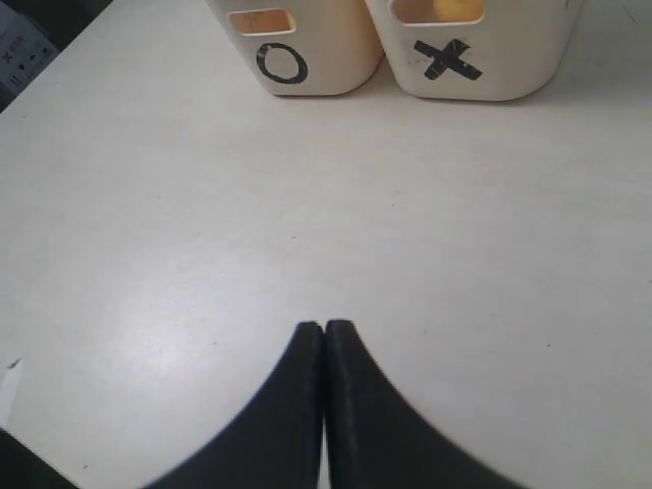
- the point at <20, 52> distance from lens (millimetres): 1550
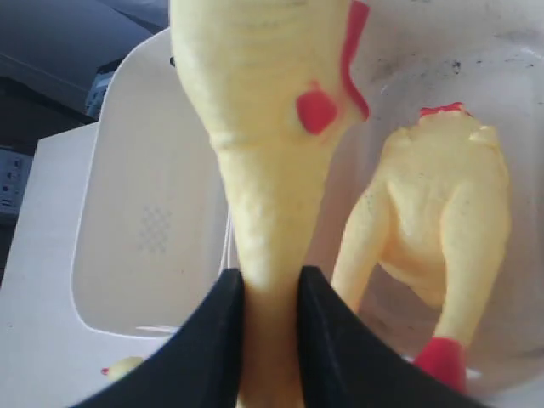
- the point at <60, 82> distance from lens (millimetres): 1462
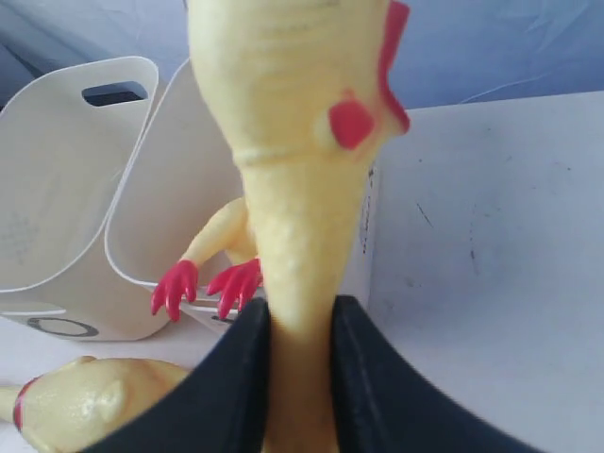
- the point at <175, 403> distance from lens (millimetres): 72
